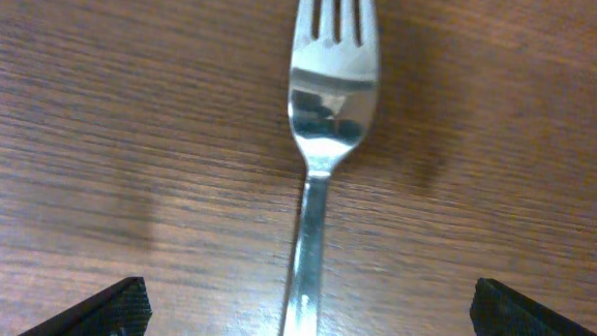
d(pixel [96, 156], the loose fork at [325, 142]):
7.2cm.
camera distance pixel [576, 124] minus pixel [96, 156]:
2.2cm.
estimated depth of the loose fork at [325, 142]:
10.0cm.
lens-to-pixel [345, 105] distance:
9.8cm.
pixel [464, 272]/pixel [6, 13] farther from lens:
Pixel [464, 272].
pixel [121, 246] observed depth:
11.1cm.
